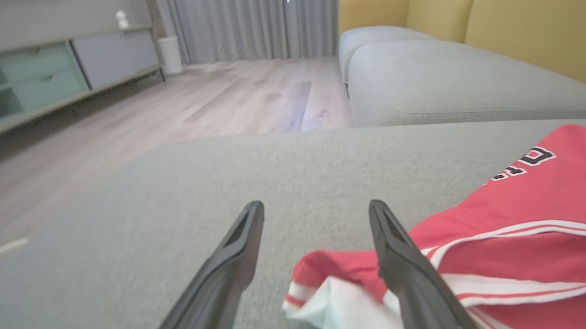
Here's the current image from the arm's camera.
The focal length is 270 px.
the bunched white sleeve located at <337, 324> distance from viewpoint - 0.108 meters
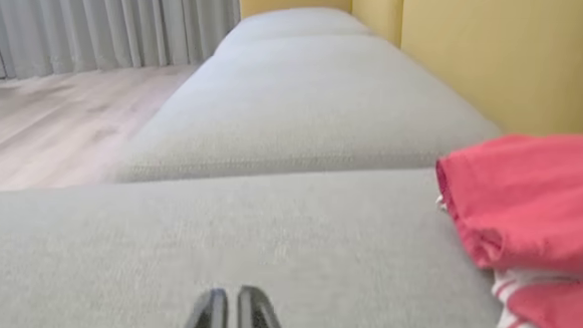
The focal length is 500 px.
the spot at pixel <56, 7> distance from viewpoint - 3.619 meters
